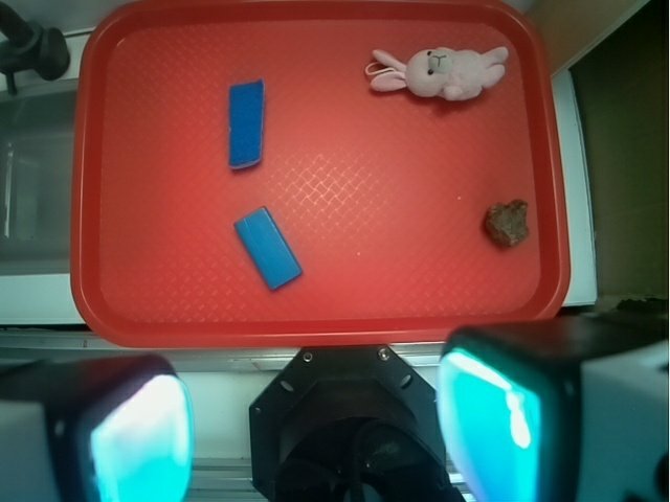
Compute the depth of pixel x=62, y=130 in camera coordinates. I need it in metres. Approximately 0.29 metres.
In this photo, does pixel x=148, y=279 lie less than 0.2 metres from the point the shot was taken from? (Y/N) N.
What's the camera depth reading for pixel x=20, y=270? I need it in metres. The depth is 0.28 metres.
Please report the distance between the lens and pixel x=169, y=141. I need it in metres. I'd say 0.29 metres.
Pixel x=558, y=226 — depth? I need it in metres. About 0.28 metres from the camera.
